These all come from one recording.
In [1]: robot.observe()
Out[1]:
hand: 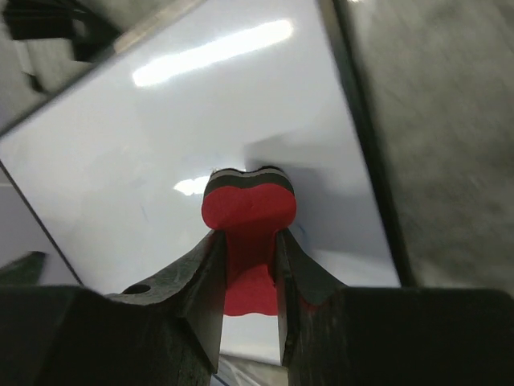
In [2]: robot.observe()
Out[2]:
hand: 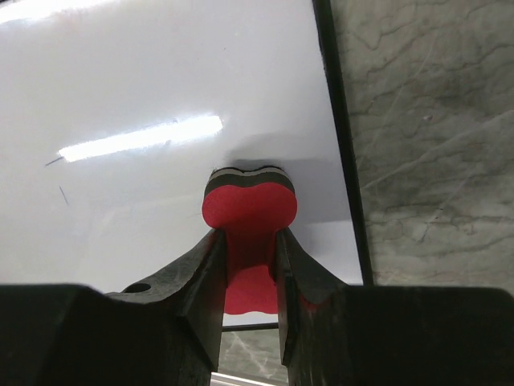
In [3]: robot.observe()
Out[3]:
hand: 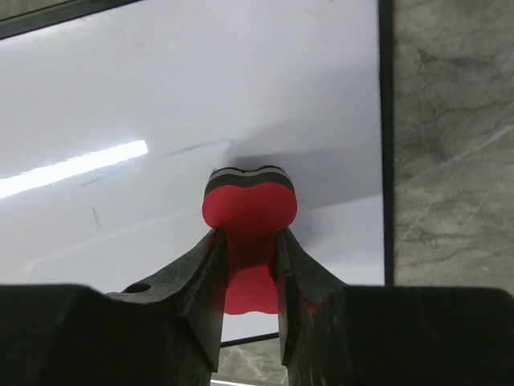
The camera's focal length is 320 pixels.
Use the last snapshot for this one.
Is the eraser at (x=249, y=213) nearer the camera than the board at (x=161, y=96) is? yes
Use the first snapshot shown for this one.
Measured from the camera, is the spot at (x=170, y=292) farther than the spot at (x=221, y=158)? no
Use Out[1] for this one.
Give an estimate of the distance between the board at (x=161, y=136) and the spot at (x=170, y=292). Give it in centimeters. 13.7 centimeters
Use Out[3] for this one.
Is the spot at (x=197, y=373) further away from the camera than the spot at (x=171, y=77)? no
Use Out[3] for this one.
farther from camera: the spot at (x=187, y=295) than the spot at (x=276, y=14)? no
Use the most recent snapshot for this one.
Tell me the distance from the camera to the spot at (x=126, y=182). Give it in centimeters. 17.5 centimeters
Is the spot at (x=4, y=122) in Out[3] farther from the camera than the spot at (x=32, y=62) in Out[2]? yes
